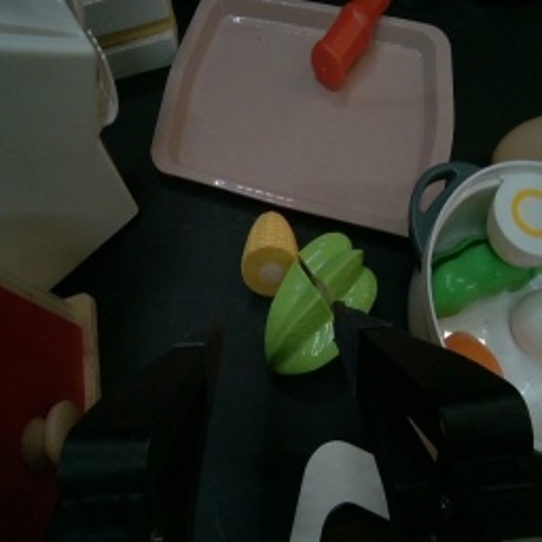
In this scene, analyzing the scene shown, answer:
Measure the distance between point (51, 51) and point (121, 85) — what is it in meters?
0.146

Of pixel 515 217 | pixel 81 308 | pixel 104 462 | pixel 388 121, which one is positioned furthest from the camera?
pixel 388 121

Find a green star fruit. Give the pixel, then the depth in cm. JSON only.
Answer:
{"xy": [320, 318], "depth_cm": 18.1}

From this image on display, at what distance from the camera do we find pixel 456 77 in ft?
0.859

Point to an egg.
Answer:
(530, 324)

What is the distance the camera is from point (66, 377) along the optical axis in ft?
0.604

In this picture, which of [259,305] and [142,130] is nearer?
[259,305]

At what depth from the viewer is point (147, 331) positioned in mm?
221

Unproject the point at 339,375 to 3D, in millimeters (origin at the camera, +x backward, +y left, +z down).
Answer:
(-206, -42, 48)

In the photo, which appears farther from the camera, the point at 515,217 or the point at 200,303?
the point at 200,303

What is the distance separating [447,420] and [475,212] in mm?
154

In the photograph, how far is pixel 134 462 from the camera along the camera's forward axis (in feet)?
0.226

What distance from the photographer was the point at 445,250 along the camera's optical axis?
19.9 cm

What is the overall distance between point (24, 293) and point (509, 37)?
1.204 feet

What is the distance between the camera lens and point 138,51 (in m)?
0.269

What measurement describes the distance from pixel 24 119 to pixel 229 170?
0.425 ft

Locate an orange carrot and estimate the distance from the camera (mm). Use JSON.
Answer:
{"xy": [352, 37], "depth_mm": 244}

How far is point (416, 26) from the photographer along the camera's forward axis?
0.264 metres

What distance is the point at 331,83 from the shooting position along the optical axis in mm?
258

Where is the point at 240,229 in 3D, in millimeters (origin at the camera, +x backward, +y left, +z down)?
(-237, 23, -24)

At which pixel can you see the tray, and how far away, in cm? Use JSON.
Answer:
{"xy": [276, 117], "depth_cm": 26.1}
